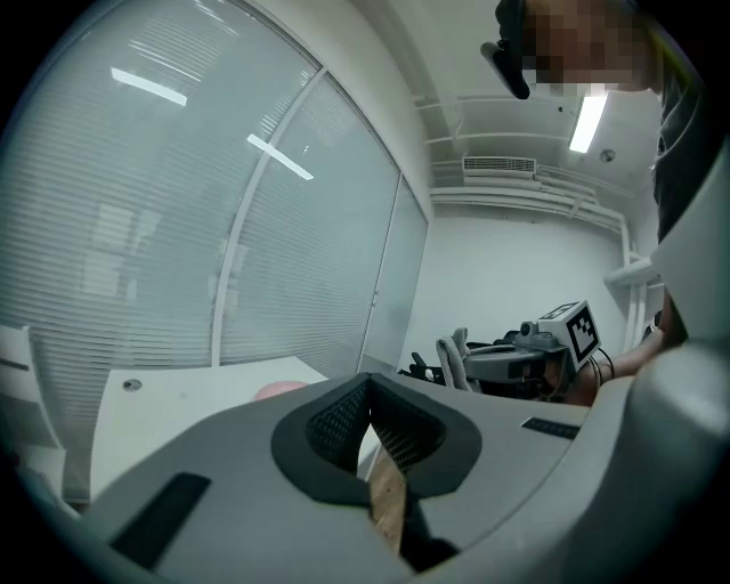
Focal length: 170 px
pixel x=497, y=260 camera range: 189.6 cm
depth to pixel x=259, y=346: 67.9 cm
more remote of pixel x=222, y=253 and pixel x=282, y=355: pixel x=282, y=355
pixel x=341, y=343 camera distance: 116.8 cm
